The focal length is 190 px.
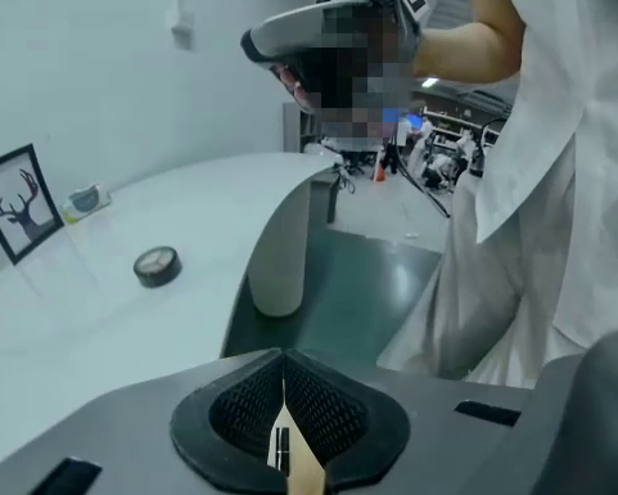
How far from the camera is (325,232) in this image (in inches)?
69.35

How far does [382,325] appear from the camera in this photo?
39.19 inches

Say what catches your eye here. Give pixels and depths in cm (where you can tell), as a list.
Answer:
- small green box [89, 198]
- round makeup compact [158, 265]: 16.1 cm
- white table leg [280, 250]: 77.6 cm

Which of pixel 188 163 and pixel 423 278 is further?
pixel 423 278

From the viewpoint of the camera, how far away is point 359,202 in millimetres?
2630

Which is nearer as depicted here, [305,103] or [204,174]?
[305,103]

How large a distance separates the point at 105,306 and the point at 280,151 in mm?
1628

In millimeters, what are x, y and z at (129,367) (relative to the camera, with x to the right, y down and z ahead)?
(-128, 88, 91)

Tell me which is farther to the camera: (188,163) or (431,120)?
(431,120)

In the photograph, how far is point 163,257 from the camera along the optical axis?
0.170 meters

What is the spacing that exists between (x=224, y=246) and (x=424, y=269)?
159.3cm

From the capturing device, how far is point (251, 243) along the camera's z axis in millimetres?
229

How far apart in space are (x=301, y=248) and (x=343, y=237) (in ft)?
3.116

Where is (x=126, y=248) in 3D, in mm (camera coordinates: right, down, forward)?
(-249, 0, 199)

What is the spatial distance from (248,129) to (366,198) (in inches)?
84.11

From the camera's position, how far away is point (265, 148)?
1265mm

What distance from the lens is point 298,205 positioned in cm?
71.1

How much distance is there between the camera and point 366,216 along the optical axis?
2.287 m
